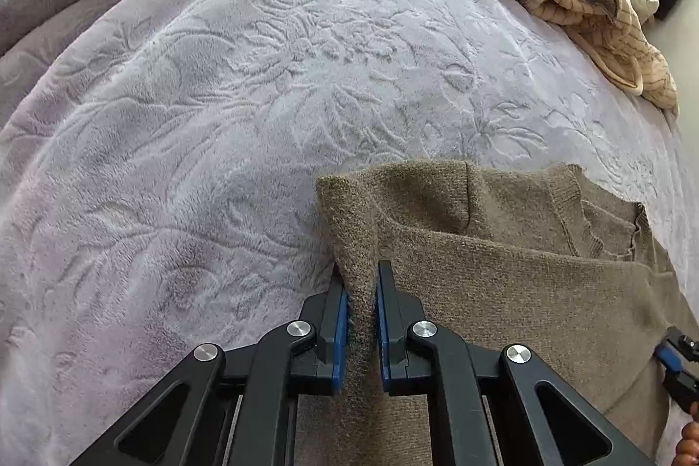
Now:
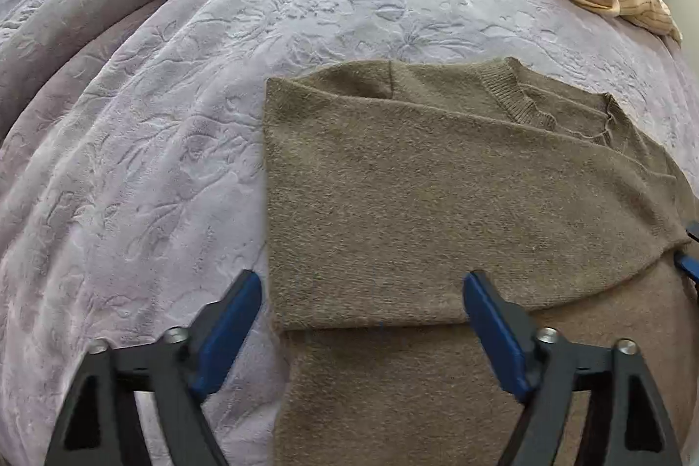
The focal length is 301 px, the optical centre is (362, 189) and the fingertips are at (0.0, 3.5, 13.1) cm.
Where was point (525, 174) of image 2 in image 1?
[575, 315]
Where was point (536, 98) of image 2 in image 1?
[591, 217]
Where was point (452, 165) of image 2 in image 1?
[521, 321]
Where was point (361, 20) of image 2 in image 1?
[426, 84]
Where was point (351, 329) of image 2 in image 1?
out of view
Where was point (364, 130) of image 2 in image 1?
[436, 287]
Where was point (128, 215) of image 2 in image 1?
[93, 377]
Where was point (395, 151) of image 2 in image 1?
[470, 314]
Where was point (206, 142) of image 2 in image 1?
[199, 280]
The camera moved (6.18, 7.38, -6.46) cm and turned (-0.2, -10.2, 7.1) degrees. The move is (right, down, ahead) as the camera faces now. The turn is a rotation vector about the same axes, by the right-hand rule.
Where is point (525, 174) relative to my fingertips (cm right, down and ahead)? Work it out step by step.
Match in image 1: (575, 315)
Lens distortion: too large to triangulate
Depth: about 18.7 cm
Right of the camera: about 11.4 cm
Down from the camera: about -1.1 cm
Offset = (right, down, depth) - fingertips = (11.4, -1.1, 18.7) - (0.0, 3.5, 13.1) = (11.4, -4.6, 5.6) cm
Is that point where the fingertips would close? no
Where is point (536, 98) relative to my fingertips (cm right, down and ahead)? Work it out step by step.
Match in image 1: (591, 217)
Lens distortion: too large to triangulate
Depth: about 21.3 cm
Right of the camera: about 14.6 cm
Down from the camera: about -7.7 cm
Offset = (right, down, depth) - fingertips = (14.6, -7.7, 21.3) - (0.0, 3.5, 13.1) = (14.6, -11.2, 8.2) cm
Is that point where the fingertips would close? no
